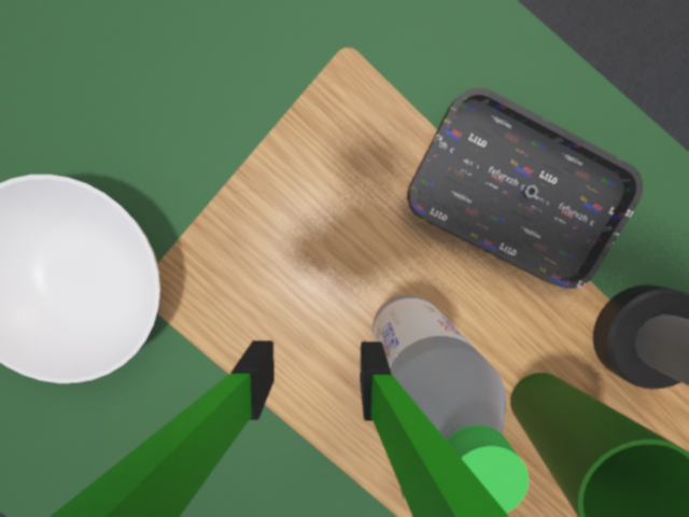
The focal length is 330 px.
What's the distance from my viewpoint to the tray at (494, 179)? Answer in a sentence.
Answer:
Looking through the camera, the tray at (494, 179) is about 10.9 inches away.
What is the distance between the camera and the bottle at (452, 391)? Answer in a sentence.
Answer:
Measured from the camera, the bottle at (452, 391) is 6.0 inches away.
I need to know which is nearer the camera, the nut at (533, 191) or the cup at (591, 437). Answer in a sentence.
Answer:
Between the nut at (533, 191) and the cup at (591, 437), the lens is nearest to the cup.
